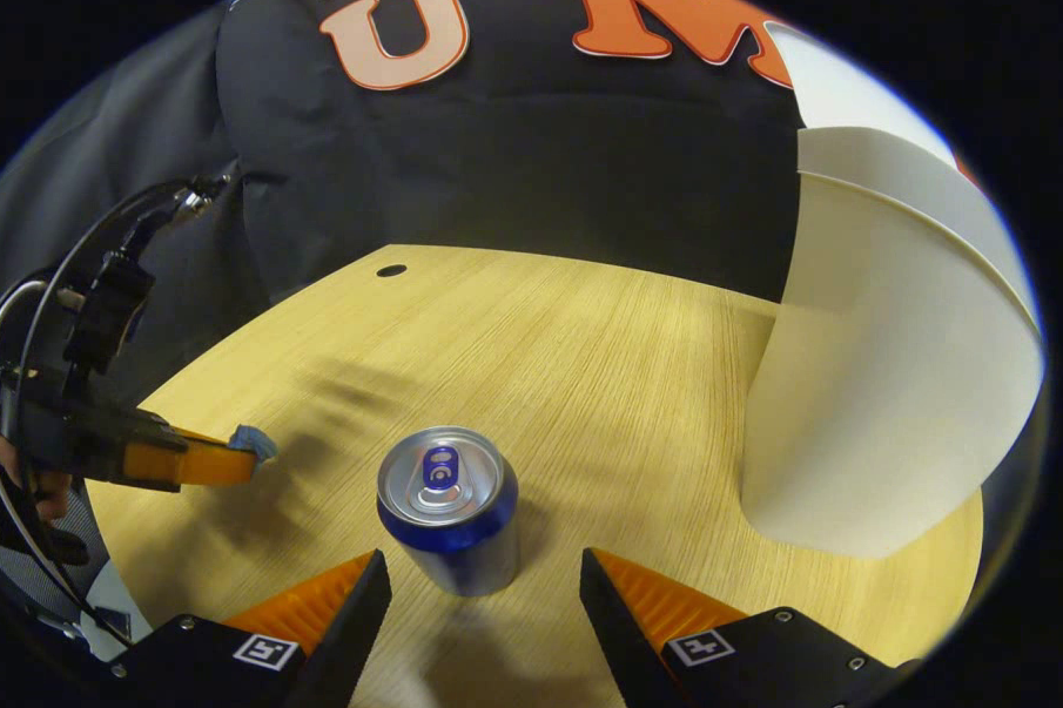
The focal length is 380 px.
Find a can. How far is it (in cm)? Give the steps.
Pixel: (446, 479)
Endpoints: (378, 512), (515, 510)
Apparent size = √((515 − 378)² + (512 − 510)²) = 137 px
Actual size ≈ 5.4 cm
Distance from the camera = focal length × actual size / apparent size = 380 × 5.4 / 137 = 15.0 cm
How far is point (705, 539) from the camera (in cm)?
20.8
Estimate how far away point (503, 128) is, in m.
0.404
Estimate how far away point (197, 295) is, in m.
0.659
